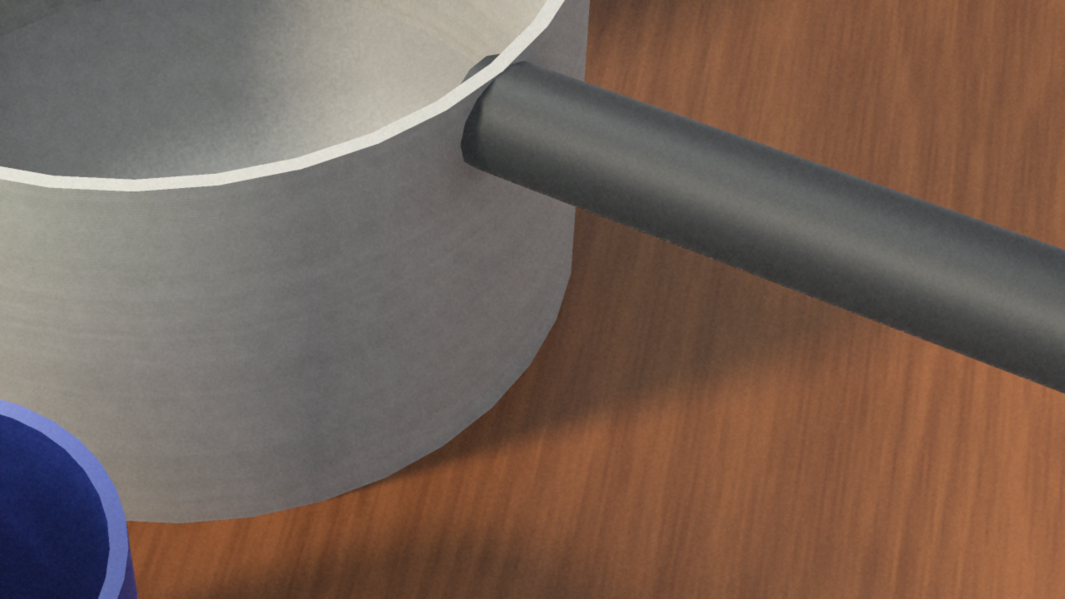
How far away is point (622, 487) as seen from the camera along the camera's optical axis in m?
0.55

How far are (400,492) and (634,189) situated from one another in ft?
0.34

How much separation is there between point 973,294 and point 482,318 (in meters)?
0.13

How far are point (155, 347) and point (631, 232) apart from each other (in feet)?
0.45

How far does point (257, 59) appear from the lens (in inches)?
25.02

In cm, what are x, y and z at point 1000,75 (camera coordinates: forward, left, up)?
(64.1, -11.0, 5.3)

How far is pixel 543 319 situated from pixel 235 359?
0.09 meters

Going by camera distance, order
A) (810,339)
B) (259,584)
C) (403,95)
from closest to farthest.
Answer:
(259,584) → (810,339) → (403,95)

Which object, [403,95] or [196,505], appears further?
[403,95]

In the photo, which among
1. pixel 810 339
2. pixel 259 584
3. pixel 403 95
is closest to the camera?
pixel 259 584

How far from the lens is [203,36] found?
64.1cm

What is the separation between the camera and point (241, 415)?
0.52 m

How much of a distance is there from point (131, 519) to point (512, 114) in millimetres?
122

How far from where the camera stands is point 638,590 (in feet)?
1.75

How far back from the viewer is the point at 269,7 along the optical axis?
64.8 centimetres

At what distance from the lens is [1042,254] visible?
0.44 meters

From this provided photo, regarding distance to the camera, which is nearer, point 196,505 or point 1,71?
point 196,505

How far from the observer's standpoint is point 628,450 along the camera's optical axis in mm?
560

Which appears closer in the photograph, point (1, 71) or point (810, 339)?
point (810, 339)

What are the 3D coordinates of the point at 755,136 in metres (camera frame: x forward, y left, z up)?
(0.625, -0.051, 0.038)

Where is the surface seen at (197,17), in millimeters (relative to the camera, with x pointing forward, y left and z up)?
(645, 79, 67)

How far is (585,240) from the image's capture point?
60.1 cm

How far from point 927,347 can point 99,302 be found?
18.4cm
